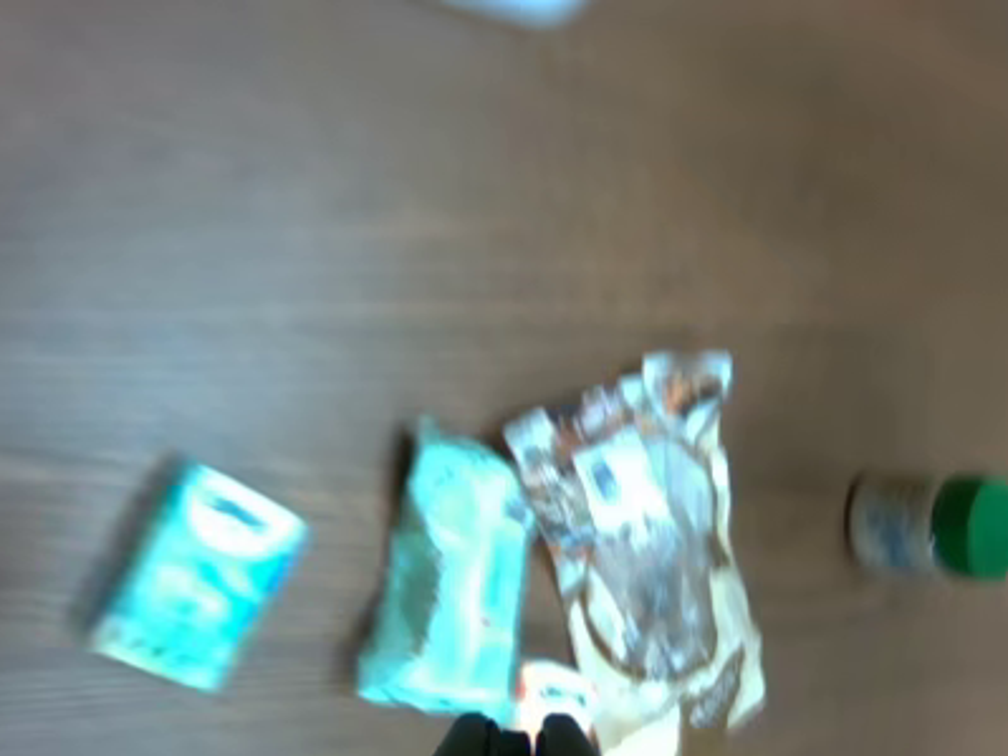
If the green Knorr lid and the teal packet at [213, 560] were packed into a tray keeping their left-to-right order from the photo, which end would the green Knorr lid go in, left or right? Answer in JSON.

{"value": "right"}

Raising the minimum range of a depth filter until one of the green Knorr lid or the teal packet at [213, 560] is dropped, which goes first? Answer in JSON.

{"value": "the teal packet"}

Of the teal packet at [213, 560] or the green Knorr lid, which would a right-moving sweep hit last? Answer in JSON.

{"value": "the green Knorr lid"}

